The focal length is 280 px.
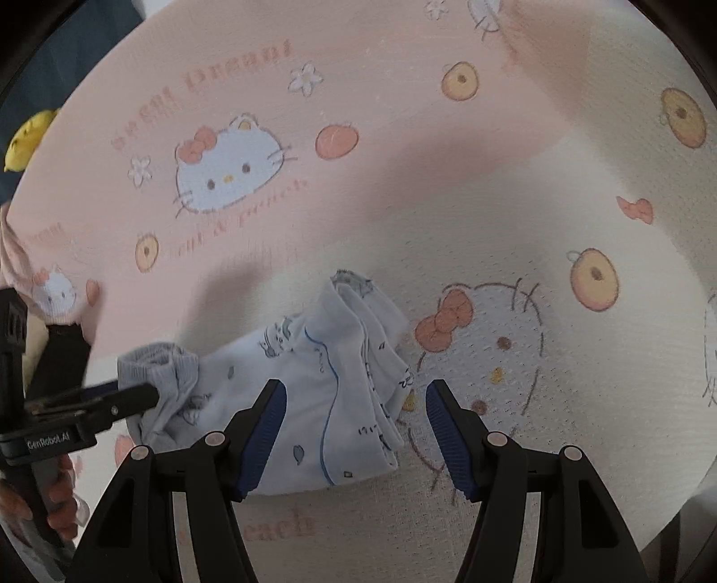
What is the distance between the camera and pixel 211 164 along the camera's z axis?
13.52 inches

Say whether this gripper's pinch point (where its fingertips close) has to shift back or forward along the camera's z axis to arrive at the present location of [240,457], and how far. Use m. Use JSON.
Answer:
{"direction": "back", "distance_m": 0.061}

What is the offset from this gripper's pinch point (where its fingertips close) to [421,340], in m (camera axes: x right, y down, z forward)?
(0.048, -0.013, 0.083)

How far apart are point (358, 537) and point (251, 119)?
1.716ft

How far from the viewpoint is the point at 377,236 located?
0.923 ft

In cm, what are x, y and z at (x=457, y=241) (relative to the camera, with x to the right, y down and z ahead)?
(9.5, -6.7, 25.0)

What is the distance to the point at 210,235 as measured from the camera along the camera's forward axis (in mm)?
355

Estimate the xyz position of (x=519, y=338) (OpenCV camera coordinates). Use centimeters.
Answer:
(12.6, 2.2, 19.0)

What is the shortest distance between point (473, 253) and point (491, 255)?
0.02 m

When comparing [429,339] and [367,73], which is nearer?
[429,339]

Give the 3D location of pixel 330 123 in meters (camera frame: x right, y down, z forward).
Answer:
(-0.043, -0.292, 0.359)

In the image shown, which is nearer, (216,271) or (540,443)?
(540,443)

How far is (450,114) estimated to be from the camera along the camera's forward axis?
327 mm

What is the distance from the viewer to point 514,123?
0.30 metres

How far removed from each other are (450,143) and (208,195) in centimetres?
36.8

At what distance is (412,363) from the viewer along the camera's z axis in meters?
0.20

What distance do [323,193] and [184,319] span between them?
0.804 feet

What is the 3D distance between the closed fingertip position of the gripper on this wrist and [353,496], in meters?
0.10

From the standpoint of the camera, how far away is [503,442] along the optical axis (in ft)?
0.24

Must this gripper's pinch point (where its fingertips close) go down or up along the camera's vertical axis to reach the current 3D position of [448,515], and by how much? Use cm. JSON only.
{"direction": "down", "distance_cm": 10.4}

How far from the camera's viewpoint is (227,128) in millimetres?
326

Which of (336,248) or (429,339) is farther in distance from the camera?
(336,248)

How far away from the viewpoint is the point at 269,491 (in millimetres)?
167

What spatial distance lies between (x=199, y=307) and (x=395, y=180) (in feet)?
0.96

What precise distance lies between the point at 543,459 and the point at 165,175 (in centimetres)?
52.1
